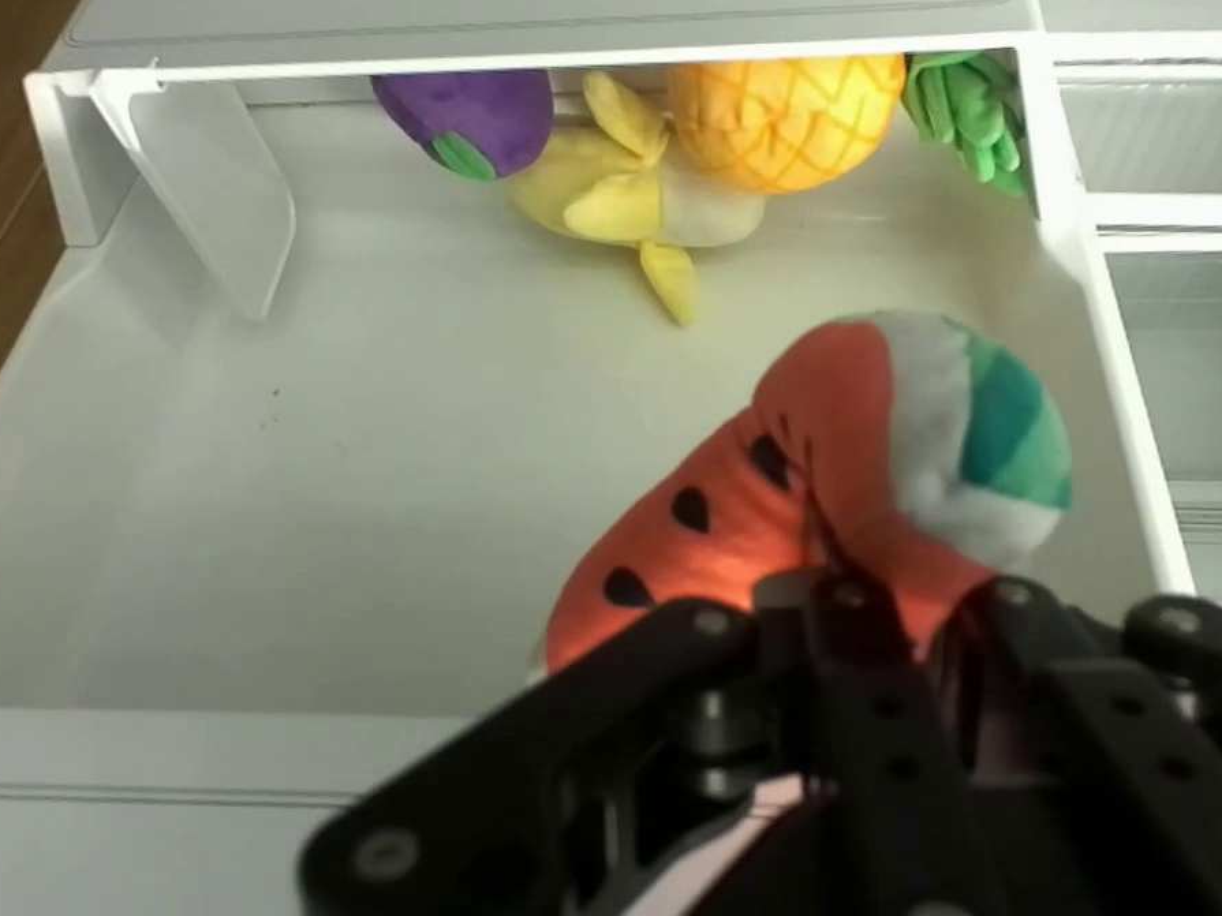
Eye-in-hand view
Suppose a lens blur is added that grows stronger with distance from the camera. Which of the plushy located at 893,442 or the orange pineapple toy located at 778,119 would be less blurred?
Answer:
the plushy
If a depth image from this camera shows near things brighter, would the purple toy located at 475,115 appear brighter than the plushy?
Answer:
no
Suppose someone rolled the plushy directly at the purple toy located at 475,115. Would it head toward the right or left of the photo?
Answer:
left
To have a horizontal scan of the image reach the plushy before the purple toy located at 475,115, should it begin at the left or right edge?
Answer:
right
Suppose the image is a map with north at the bottom. Is the plushy north of the purple toy located at 475,115?
Answer:
yes
Suppose the green toy located at 960,85 gets bumped rightward in the photo. Does that move it toward the centre?
Answer:
no
